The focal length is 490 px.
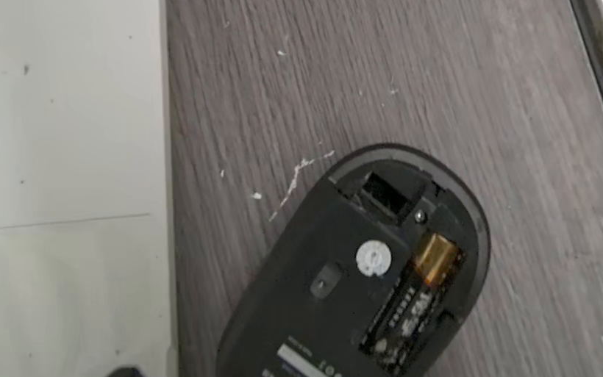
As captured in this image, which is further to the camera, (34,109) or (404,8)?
(34,109)

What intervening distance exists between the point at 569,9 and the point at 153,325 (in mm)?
179

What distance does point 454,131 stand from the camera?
0.557 feet

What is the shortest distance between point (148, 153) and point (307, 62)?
2.50 inches

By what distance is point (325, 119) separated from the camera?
178 mm

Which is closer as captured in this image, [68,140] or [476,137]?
[476,137]

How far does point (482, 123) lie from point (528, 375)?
81 mm

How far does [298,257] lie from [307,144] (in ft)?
0.147

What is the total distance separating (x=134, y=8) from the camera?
18.2 centimetres

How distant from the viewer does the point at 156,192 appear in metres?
0.182

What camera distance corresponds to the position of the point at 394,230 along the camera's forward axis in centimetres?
14.5

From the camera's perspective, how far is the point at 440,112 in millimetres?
171

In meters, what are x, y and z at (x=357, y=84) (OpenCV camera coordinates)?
(0.021, -0.036, 0.176)

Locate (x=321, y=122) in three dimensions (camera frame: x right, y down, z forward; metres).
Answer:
(0.008, -0.023, 0.179)

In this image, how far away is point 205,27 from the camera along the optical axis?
7.36 inches

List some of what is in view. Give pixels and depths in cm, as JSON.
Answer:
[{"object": "battery", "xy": [420, 292], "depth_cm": 14.9}, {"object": "upturned mouse", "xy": [348, 303], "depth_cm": 15.1}]

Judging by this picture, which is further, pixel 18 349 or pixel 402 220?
pixel 18 349

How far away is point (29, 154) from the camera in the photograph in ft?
0.638
